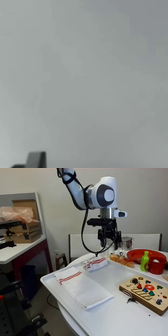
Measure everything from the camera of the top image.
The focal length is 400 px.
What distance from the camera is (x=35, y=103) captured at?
0.310 m

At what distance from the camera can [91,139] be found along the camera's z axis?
1.038 feet

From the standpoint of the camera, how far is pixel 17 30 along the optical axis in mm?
296

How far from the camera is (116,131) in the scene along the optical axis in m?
0.314

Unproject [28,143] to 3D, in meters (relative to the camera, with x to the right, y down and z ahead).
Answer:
(-0.045, 0.048, 0.318)

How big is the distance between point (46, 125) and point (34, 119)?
10mm

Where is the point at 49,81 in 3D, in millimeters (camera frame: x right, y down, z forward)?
(-26, -2, 305)

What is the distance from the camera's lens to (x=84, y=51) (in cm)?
29.9

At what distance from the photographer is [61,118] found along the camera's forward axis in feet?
1.025

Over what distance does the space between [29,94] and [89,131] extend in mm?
55

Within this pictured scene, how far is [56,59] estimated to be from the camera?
30.1 cm

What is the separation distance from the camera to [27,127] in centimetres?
31.5

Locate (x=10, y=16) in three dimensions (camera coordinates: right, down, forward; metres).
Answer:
(-0.053, -0.049, 0.294)

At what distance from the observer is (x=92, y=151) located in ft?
1.046
